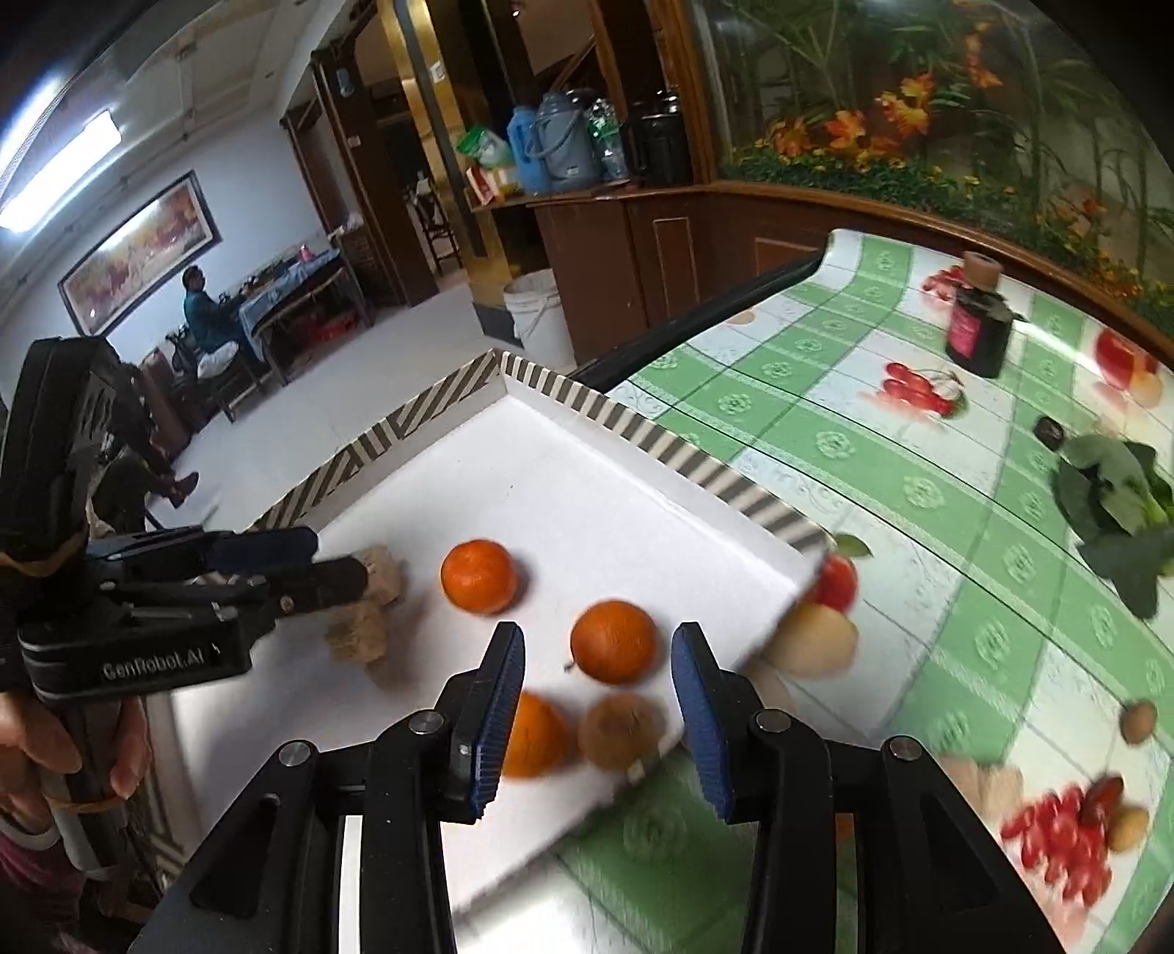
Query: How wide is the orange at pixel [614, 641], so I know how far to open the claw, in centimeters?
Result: 3.2
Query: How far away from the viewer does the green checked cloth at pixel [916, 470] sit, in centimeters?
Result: 19.8
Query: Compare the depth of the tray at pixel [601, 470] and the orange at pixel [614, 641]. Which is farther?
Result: tray
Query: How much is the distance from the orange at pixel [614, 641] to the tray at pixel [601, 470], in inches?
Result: 4.2
